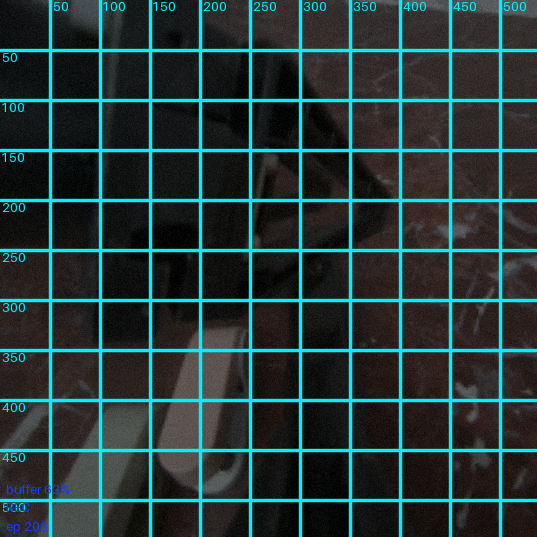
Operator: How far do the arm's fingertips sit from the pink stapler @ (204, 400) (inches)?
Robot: 2.2 inches
